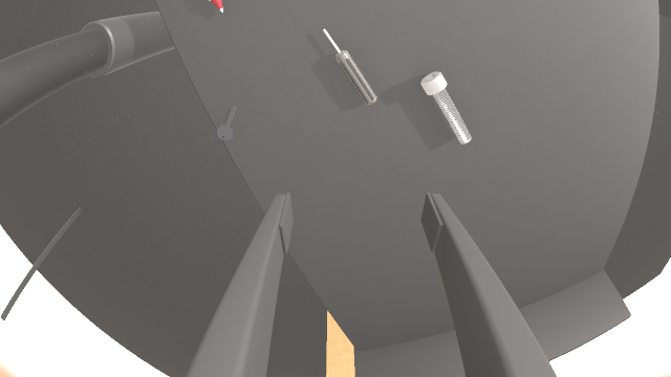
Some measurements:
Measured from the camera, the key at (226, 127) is 38.8cm away.
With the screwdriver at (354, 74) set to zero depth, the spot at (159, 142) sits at 102.4cm.
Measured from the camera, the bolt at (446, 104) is 35.0cm away.
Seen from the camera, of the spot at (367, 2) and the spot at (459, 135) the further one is the spot at (459, 135).
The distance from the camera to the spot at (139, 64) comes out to 111.0cm.
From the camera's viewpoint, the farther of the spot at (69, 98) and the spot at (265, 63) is the spot at (69, 98).
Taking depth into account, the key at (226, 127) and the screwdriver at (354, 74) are 19.3cm apart.
